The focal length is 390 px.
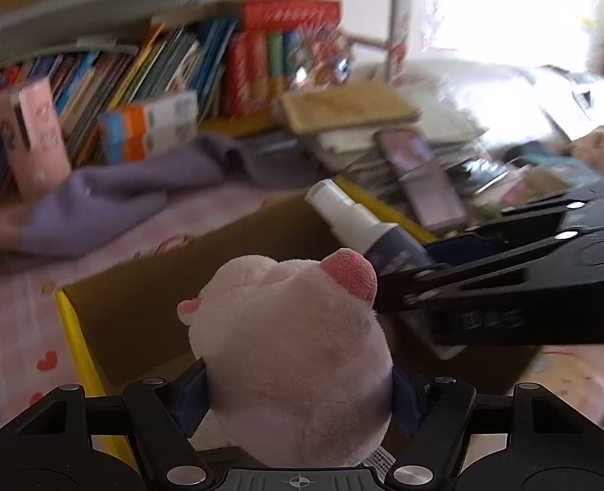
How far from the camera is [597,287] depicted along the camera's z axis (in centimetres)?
8.0

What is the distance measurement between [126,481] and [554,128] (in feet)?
5.483

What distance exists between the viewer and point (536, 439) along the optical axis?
0.061m

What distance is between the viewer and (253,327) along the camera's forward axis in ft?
0.369

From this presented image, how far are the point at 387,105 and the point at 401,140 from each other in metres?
0.072

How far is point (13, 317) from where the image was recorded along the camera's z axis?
0.338m

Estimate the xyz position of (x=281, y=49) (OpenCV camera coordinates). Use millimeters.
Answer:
(-41, -385, 693)

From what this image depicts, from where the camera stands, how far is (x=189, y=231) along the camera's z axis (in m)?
0.464

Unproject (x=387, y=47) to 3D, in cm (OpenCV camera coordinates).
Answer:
(16.4, -38.6, 67.0)

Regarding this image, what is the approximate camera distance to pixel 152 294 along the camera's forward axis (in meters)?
0.267

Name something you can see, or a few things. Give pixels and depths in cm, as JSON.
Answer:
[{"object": "soft pink plush pig", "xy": [295, 357], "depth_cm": 10.8}]

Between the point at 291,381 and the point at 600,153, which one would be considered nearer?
the point at 291,381

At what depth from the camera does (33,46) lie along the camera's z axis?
1.602 feet

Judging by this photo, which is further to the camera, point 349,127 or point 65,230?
point 349,127

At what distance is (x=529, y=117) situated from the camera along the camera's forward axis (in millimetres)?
1149

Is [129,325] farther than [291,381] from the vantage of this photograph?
Yes

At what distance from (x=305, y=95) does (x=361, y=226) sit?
436mm

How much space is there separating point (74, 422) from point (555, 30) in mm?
2349
